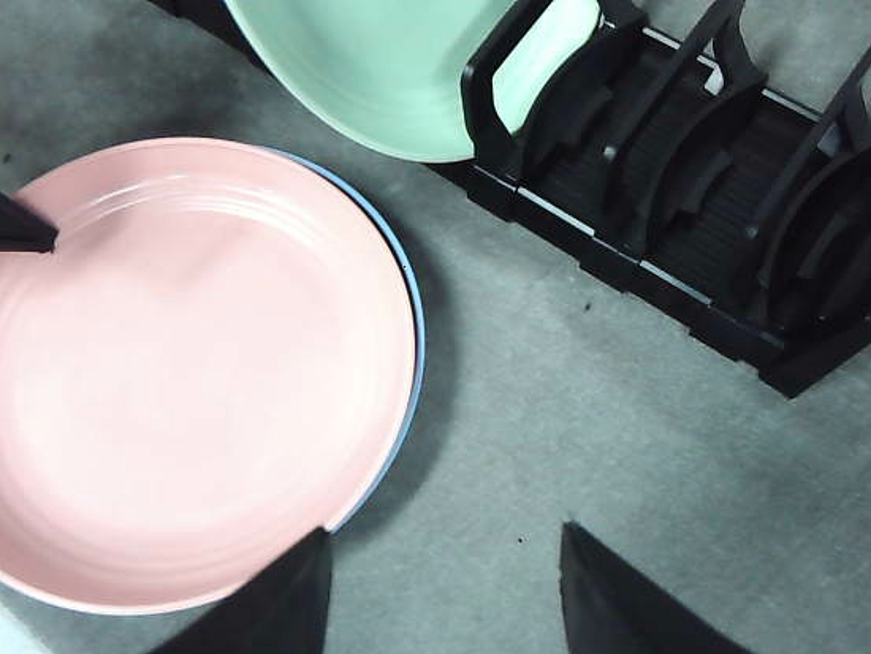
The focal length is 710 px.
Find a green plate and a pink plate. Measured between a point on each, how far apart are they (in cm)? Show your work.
Green plate: at (374, 67), depth: about 30.0 cm
Pink plate: at (167, 396), depth: about 31.6 cm
Gap across the image: about 16.7 cm
Depth gap = 31.6 - 30.0 = 1.6 cm
Straight-line distance = sqrt(gap across the image^2 + depth gap^2) = sqrt(16.7^2 + 1.6^2) = 16.8 cm
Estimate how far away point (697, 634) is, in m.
0.08
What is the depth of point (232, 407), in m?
0.31
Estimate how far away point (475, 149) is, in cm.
31.3
